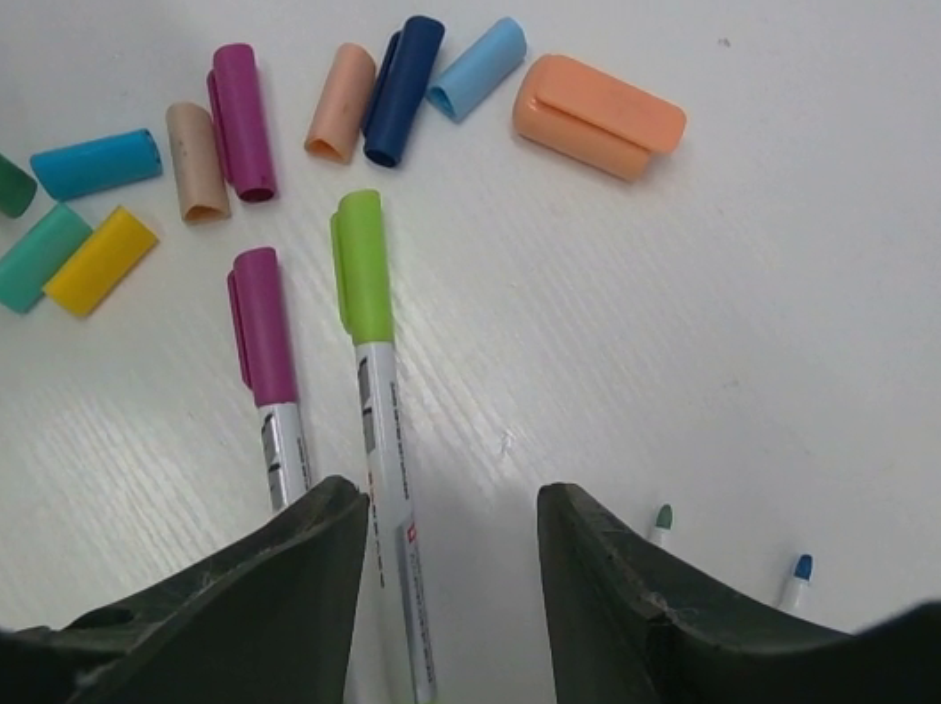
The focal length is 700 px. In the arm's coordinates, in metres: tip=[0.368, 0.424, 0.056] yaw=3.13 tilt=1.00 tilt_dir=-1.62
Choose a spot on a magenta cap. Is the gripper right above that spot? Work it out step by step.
Magenta cap: pixel (255, 278)
Going straight down, the gripper lands at: (442, 495)
Gap right in the picture ~ -0.051 m
Gap up in the picture ~ 0.055 m
Picture right, in the arm's axes = (cos(yaw), sin(yaw)) = (cos(3.13), sin(3.13)) = (-1.000, 0.012)
Picture up, in the arm's axes = (-sin(yaw), cos(yaw)) = (-0.012, -1.000)
Move = gap right * picture right + gap up * picture up = -0.051 * (-1.000, 0.012) + 0.055 * (-0.012, -1.000) = (0.050, -0.056) m
Target = tip + move = (0.368, 0.424) + (0.050, -0.056) = (0.418, 0.368) m
Distance to move = sqrt(0.050**2 + (-0.056)**2) = 0.075 m
Lined up (within 0.02 m)? 0.075 >= 0.02, so no
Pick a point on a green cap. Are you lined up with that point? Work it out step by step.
Green cap: pixel (356, 224)
Going straight down, the gripper lands at: (442, 495)
Gap right in the picture ~ -0.025 m
Gap up in the picture ~ 0.071 m
Picture right, in the arm's axes = (cos(yaw), sin(yaw)) = (cos(3.13), sin(3.13)) = (-1.000, 0.012)
Picture up, in the arm's axes = (-sin(yaw), cos(yaw)) = (-0.012, -1.000)
Move = gap right * picture right + gap up * picture up = -0.025 * (-1.000, 0.012) + 0.071 * (-0.012, -1.000) = (0.024, -0.071) m
Target = tip + move = (0.368, 0.424) + (0.024, -0.071) = (0.392, 0.353) m
Distance to move = sqrt(0.024**2 + (-0.071)**2) = 0.075 m
Lined up (within 0.02 m)? 0.075 >= 0.02, so no
